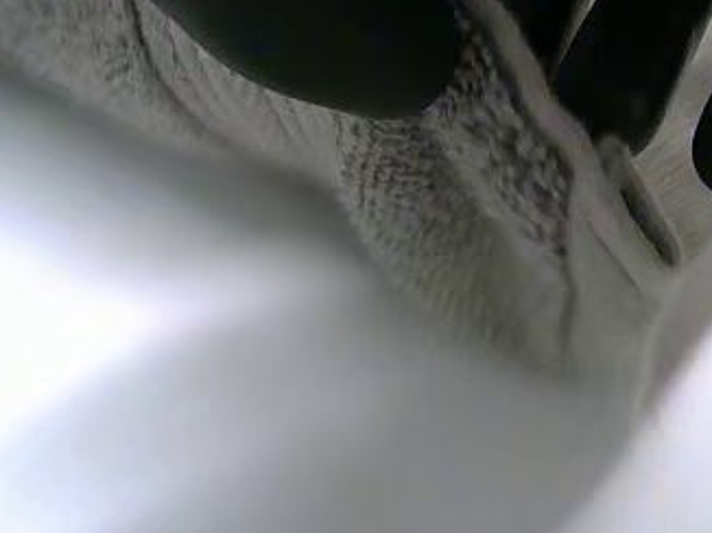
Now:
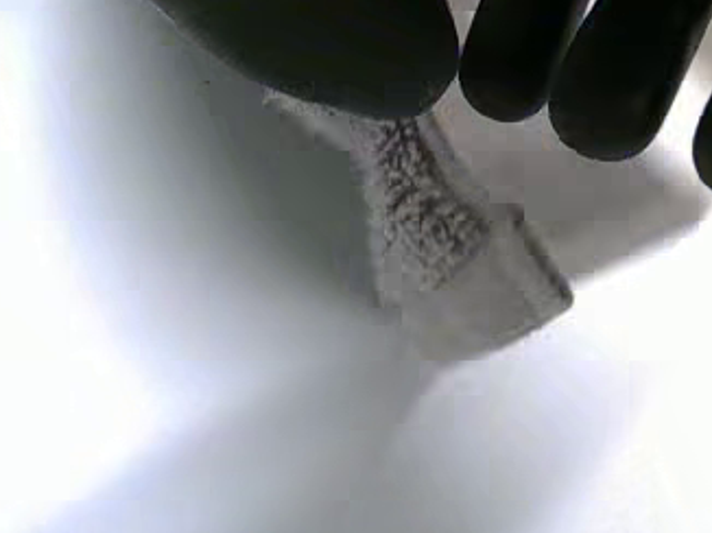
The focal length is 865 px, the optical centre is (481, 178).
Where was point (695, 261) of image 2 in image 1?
out of view
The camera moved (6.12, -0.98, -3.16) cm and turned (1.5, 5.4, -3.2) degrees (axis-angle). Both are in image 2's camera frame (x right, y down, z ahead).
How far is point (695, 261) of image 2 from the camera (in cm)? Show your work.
Same point in image 1: out of view, so can't triangulate
Depth by eye ≈ 48.1 cm
